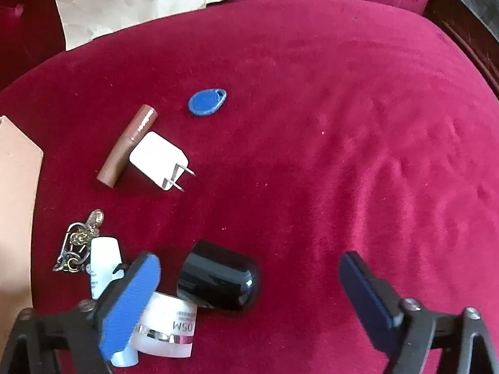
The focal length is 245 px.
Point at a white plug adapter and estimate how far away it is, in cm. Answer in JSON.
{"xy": [158, 159], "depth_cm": 15.5}
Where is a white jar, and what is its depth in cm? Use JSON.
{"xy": [168, 327], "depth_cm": 11.1}
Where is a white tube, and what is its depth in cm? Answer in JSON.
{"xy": [105, 264], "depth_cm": 13.0}
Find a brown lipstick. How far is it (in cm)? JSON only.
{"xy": [129, 146], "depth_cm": 17.3}
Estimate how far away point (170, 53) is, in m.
0.23
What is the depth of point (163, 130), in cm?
19.1
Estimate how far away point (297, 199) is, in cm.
16.7
